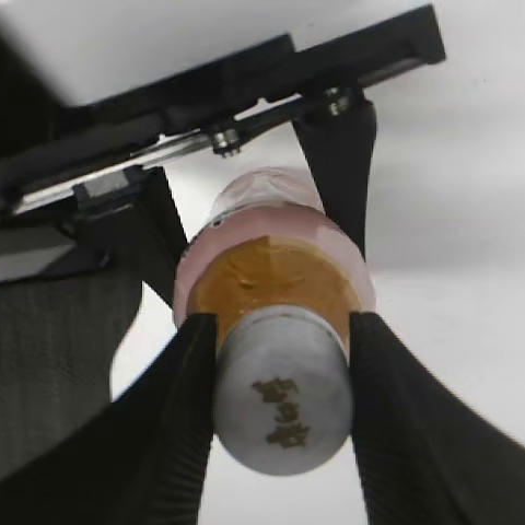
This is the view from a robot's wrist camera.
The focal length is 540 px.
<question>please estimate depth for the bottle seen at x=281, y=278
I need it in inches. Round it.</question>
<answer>around 6 inches</answer>
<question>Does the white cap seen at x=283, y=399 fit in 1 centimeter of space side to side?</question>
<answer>no</answer>
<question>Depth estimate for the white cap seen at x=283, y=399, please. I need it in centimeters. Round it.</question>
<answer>around 11 centimeters</answer>
